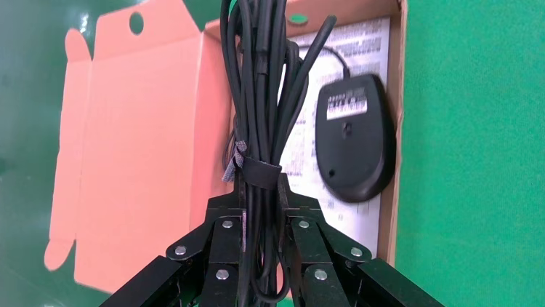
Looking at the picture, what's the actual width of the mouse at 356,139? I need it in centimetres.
5.7 centimetres.
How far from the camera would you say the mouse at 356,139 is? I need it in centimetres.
22.6 centimetres.
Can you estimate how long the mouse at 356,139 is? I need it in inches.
3.6 inches.
